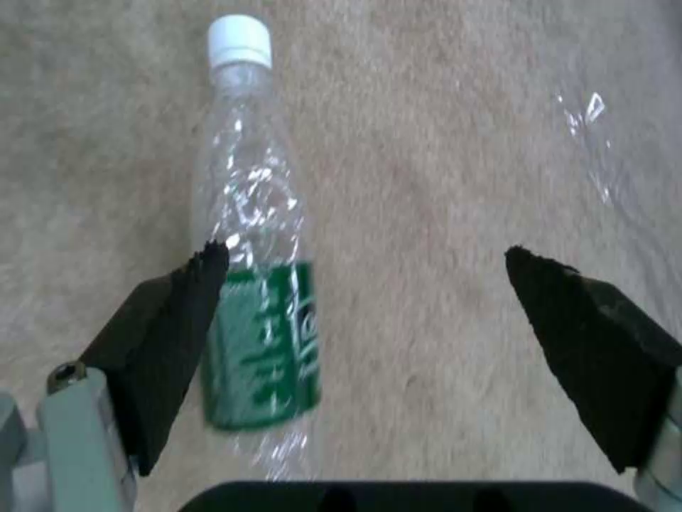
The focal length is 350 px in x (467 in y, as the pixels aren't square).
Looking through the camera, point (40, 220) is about 0.184 m away.
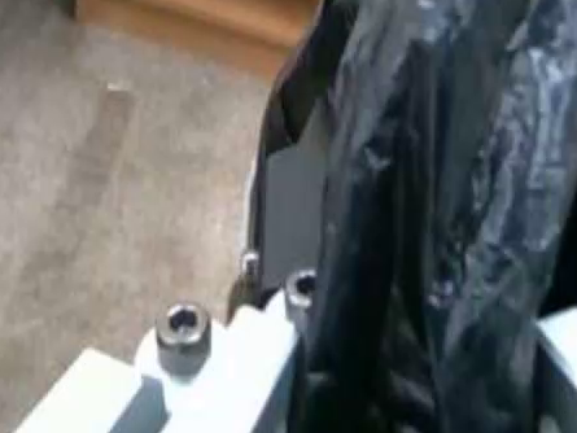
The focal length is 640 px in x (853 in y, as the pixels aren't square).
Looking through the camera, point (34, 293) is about 0.682 m away.
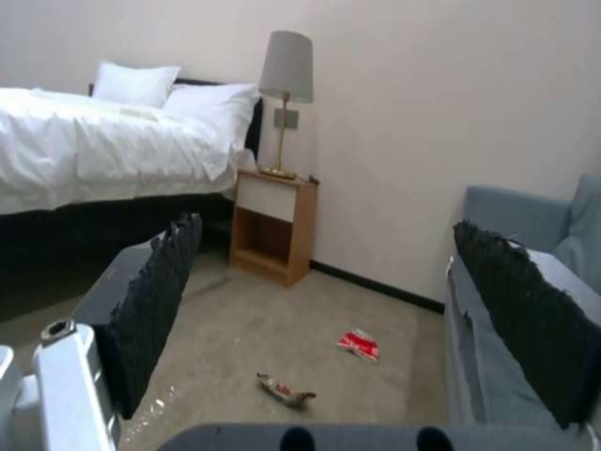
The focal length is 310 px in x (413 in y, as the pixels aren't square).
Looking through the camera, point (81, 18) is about 2.726 m away.
